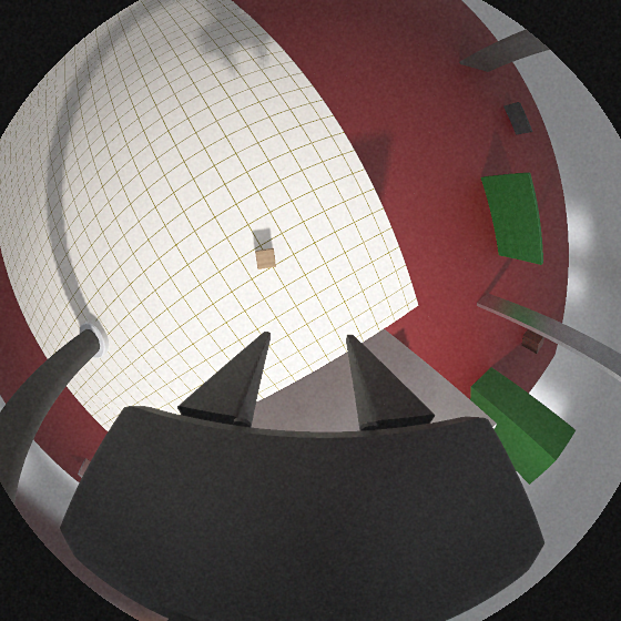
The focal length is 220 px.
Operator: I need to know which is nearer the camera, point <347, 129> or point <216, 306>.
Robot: point <216, 306>
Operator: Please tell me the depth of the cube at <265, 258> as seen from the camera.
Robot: 34.9 centimeters
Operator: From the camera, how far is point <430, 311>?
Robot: 131.8 centimeters
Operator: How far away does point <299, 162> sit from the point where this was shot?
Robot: 33.4 centimeters
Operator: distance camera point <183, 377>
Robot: 41.4 centimeters
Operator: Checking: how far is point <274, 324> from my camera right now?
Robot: 42.0 centimeters
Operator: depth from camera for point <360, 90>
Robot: 78.1 centimeters
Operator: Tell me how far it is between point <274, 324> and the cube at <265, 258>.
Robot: 13.2 centimeters
